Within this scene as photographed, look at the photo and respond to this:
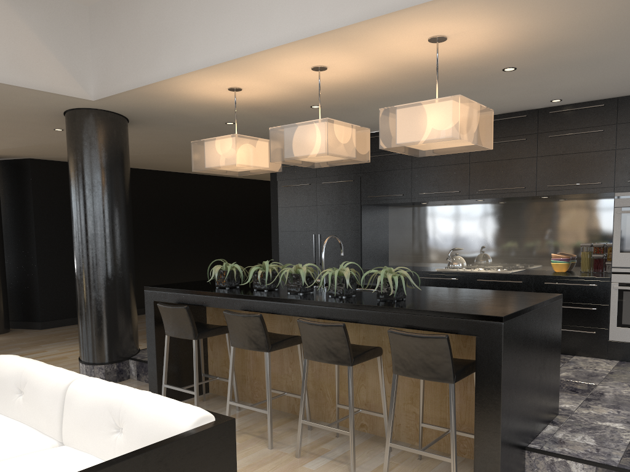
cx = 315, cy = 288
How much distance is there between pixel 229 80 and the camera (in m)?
4.37

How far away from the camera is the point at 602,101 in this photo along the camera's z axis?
516 centimetres

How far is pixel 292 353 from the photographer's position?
4491mm

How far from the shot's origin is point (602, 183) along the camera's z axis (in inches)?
206

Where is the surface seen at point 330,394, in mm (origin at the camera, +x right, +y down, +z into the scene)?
(124, 839, 4284)

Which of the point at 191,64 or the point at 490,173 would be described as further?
the point at 490,173

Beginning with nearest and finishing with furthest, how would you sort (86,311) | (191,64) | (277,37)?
(277,37) → (191,64) → (86,311)

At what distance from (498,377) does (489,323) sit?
0.93 feet

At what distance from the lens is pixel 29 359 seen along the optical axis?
3.16m

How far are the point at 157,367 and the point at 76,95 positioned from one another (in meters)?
2.51

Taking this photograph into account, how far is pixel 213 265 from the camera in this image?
38.1ft

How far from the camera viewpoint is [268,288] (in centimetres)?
420

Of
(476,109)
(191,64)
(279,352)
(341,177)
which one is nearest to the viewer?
(476,109)

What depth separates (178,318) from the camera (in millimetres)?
4304

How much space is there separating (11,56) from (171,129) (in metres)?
2.16

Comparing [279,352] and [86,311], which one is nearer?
[279,352]

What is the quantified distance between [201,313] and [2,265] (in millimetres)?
5137

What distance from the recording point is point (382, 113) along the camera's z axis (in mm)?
3458

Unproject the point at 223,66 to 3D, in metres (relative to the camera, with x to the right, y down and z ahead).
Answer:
(-0.67, -1.63, 3.98)

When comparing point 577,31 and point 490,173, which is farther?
point 490,173

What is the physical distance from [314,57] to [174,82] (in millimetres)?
1278

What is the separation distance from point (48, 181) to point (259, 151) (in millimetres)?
5780

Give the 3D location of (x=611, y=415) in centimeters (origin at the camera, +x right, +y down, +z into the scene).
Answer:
(206, 88, 376)
